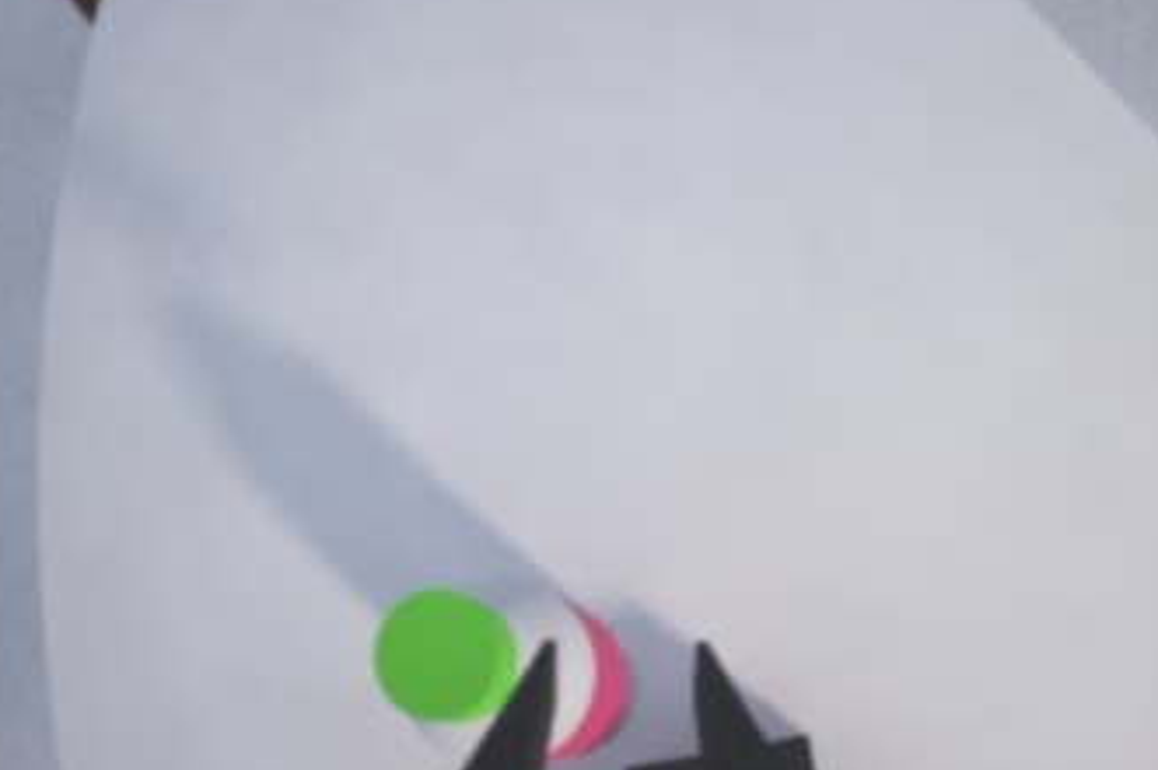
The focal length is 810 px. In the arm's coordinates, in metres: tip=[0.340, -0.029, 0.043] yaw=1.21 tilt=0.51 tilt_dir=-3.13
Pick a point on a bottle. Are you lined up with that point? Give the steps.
Bottle: pixel (481, 663)
Where the gripper would land: (700, 696)
Offset right in the image ≈ -0.035 m
Offset up in the image ≈ 0.003 m
Image right, in the arm's axes = (cos(yaw), sin(yaw)) = (cos(1.21), sin(1.21)) = (0.353, 0.936)
Image up, in the arm's axes = (-sin(yaw), cos(yaw)) = (-0.936, 0.353)
Move = offset right · image right + offset up · image up = -0.035 · (0.353, 0.936) + 0.003 · (-0.936, 0.353) = (-0.015, -0.032) m
Target = tip + move = (0.340, -0.029) + (-0.015, -0.032) = (0.325, -0.061) m
Distance to move = √((-0.015)² + (-0.032)²) = 0.035 m
Lined up (within 0.02 m)? 0.035 ≥ 0.02, so no
